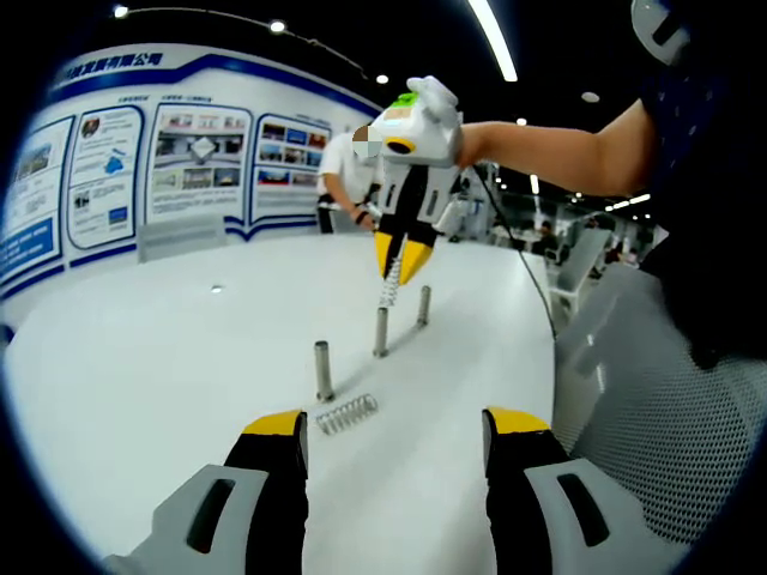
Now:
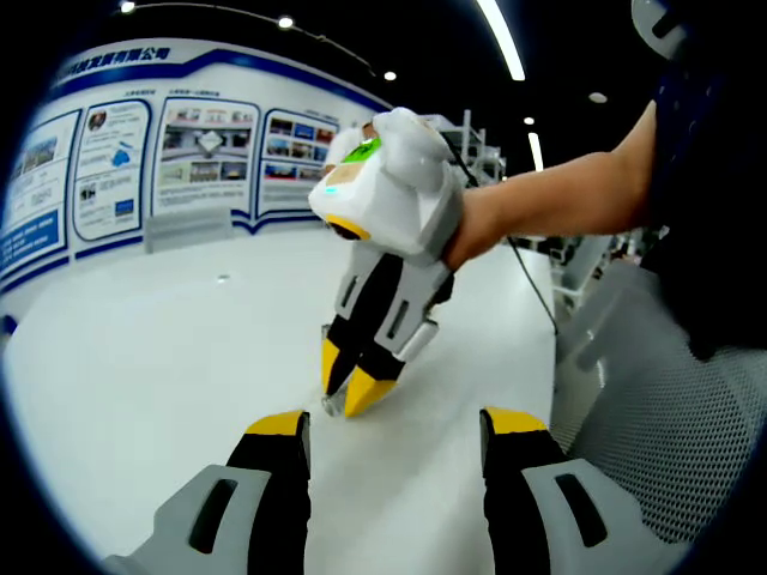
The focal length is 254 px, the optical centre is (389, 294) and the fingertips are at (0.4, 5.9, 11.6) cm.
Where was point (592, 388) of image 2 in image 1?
[592, 394]
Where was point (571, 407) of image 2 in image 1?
[570, 413]
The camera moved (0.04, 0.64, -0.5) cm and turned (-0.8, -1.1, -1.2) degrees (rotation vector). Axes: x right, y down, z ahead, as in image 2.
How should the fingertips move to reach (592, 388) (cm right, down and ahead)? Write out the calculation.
Match in image 1: (592, 394)
Lens distortion: too large to triangulate
Depth ≈ 18.8 cm
Right of the camera ≈ 21.1 cm
Down from the camera ≈ 9.8 cm
From the fingertips = (right, down, depth) − fingertips = (21.1, 9.8, 18.8) − (0.4, 5.9, 11.6) = (20.7, 3.9, 7.2) cm
Between the fingers? no
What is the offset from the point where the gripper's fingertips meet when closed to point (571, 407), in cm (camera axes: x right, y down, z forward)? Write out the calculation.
Match in image 1: (570, 413)
Lens distortion: too large to triangulate
Depth ≈ 20.1 cm
Right of the camera ≈ 19.4 cm
Down from the camera ≈ 12.2 cm
From the fingertips = (right, down, depth) − fingertips = (19.4, 12.2, 20.1) − (0.4, 5.9, 11.6) = (19.0, 6.3, 8.5) cm
Between the fingers? no
